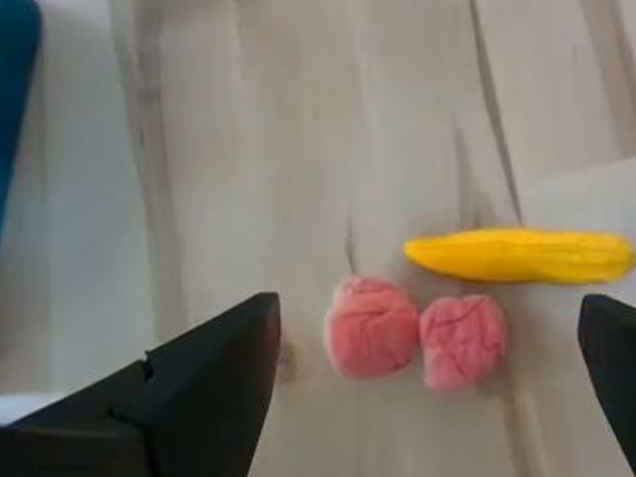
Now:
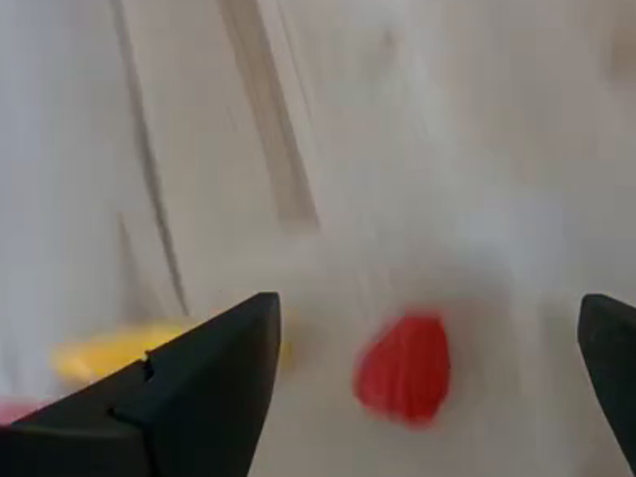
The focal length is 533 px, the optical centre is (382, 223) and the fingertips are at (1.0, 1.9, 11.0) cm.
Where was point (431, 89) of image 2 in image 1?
out of view
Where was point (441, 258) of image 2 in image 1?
out of view
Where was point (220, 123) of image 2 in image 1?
[561, 57]
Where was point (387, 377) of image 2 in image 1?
out of view
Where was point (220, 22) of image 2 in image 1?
out of view
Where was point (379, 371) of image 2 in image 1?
out of view
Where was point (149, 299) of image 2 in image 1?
[486, 209]
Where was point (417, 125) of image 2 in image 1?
out of view
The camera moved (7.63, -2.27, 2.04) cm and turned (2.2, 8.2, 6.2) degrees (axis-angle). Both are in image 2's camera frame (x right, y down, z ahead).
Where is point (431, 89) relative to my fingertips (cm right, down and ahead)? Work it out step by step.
In image 1: out of view, so can't triangulate
Depth ≈ 15.5 cm
Right of the camera = (x − centre x) × depth ÷ focal length = (431 − 382) × 15.5 ÷ 533 = 1.4 cm
Down from the camera = (y − centre y) × depth ÷ focal length = (89 − 223) × 15.5 ÷ 533 = -3.9 cm
From the fingertips = (right, down, depth) − fingertips = (1.4, -3.9, 15.5) − (1.0, 1.9, 11.0) = (0.4, -5.8, 4.5) cm
Is that point where the fingertips would close? no
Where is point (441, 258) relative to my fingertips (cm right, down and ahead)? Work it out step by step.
In image 1: out of view, so can't triangulate
Depth ≈ 14.5 cm
Right of the camera = (x − centre x) × depth ÷ focal length = (441 − 382) × 14.5 ÷ 533 = 1.6 cm
Down from the camera = (y − centre y) × depth ÷ focal length = (258 − 223) × 14.5 ÷ 533 = 1.0 cm
From the fingertips = (right, down, depth) − fingertips = (1.6, 1.0, 14.5) − (1.0, 1.9, 11.0) = (0.6, -0.9, 3.5) cm
Is that point where the fingertips would close? no
